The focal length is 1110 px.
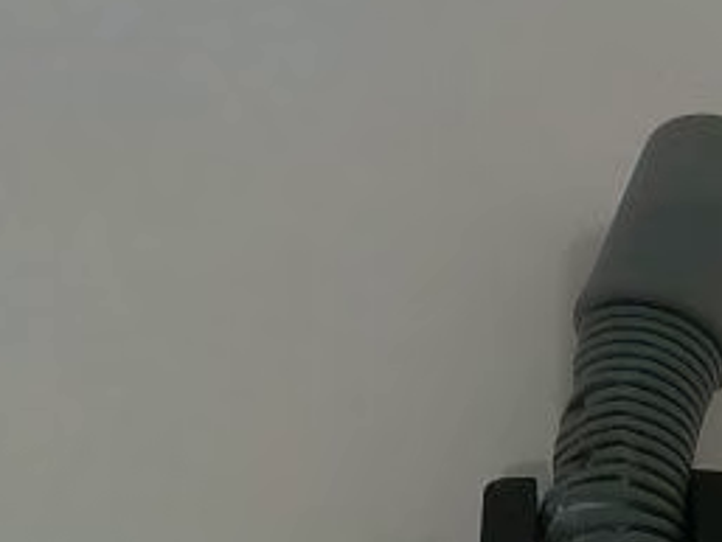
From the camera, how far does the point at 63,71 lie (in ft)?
0.74

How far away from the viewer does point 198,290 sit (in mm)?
203

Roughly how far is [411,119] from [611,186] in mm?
40

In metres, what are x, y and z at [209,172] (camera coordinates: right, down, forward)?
(-0.027, -0.018, 0.214)

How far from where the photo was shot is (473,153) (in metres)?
0.21

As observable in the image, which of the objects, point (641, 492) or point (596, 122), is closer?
point (641, 492)

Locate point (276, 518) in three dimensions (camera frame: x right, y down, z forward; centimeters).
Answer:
(-1.3, 4.0, 18.3)

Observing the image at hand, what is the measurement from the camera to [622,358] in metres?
0.17

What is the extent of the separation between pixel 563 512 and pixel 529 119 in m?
0.09

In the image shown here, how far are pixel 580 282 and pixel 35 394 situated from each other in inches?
3.75

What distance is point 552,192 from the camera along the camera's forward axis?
210mm

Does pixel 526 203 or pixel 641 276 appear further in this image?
pixel 526 203

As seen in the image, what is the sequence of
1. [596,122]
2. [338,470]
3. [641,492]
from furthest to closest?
[596,122], [338,470], [641,492]

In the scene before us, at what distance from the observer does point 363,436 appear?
0.19m

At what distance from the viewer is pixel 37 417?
193mm

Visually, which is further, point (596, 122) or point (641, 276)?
point (596, 122)

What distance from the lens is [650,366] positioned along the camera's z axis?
0.547 feet

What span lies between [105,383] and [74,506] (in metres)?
0.02

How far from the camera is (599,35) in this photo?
0.23m

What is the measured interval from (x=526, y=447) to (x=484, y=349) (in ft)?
0.06

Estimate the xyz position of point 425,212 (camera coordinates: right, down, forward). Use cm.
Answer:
(1.2, -1.1, 20.9)

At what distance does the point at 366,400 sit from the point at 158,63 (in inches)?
3.15

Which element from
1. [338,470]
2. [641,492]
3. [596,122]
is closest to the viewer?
[641,492]
